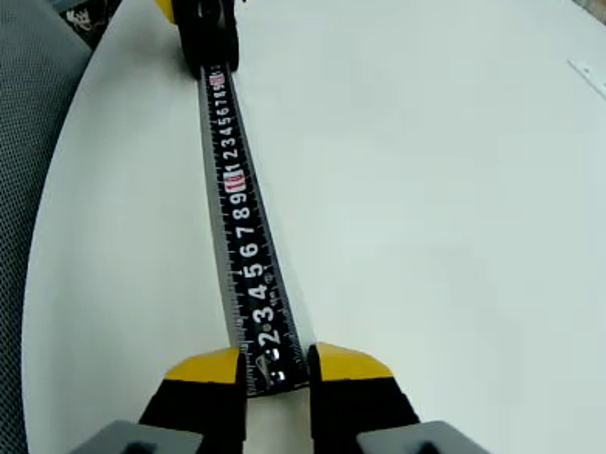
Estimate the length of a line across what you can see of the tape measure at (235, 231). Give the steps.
Real size ≈ 2.5 cm
Endpoints: (214, 237), (266, 223)
Size in pixels = √((266 - 214)² + (237 - 223)²) = 54 px
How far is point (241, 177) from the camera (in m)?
0.168
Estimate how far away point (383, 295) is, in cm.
14.0
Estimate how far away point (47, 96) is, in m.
0.244
